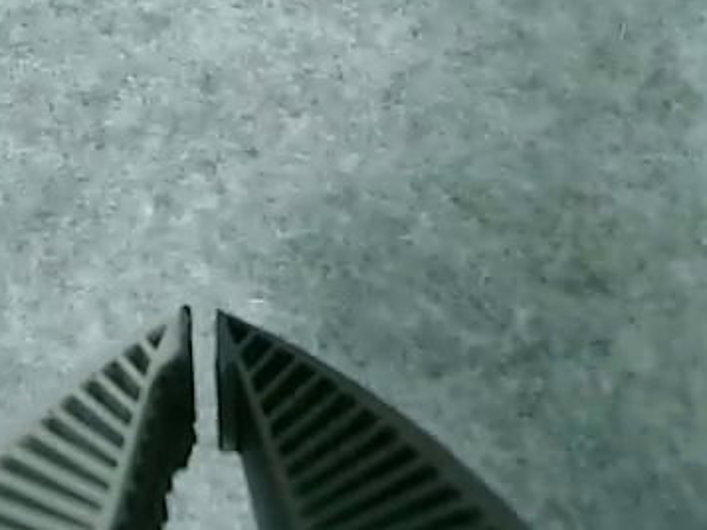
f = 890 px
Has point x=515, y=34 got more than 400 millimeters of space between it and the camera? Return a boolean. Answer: false
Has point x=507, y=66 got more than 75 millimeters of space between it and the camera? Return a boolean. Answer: true
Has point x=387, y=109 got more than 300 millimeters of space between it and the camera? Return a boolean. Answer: false
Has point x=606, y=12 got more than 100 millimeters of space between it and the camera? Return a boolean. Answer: true
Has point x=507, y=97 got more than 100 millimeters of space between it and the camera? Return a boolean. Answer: true
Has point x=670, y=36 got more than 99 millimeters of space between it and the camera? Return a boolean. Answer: true
